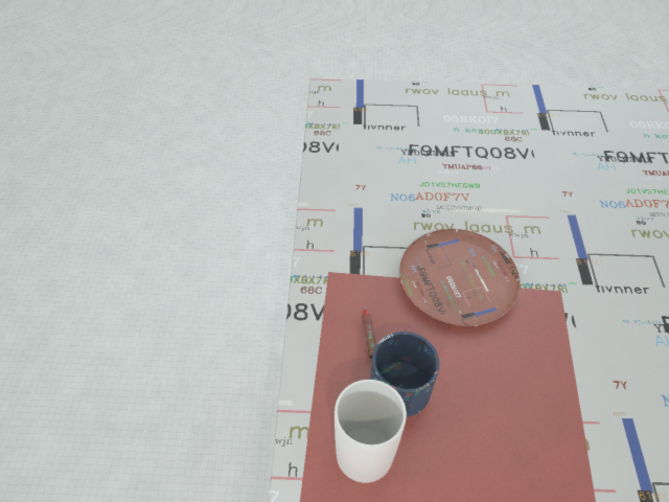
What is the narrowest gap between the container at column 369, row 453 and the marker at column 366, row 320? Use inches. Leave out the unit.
4.0
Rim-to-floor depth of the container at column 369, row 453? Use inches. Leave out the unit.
5.2
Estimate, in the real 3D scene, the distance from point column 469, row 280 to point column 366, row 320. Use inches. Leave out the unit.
7.5
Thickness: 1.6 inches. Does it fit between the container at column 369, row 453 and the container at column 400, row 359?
no
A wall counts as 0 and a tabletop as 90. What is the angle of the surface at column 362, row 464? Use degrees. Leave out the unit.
2
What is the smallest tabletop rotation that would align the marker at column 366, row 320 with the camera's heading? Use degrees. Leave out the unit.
8
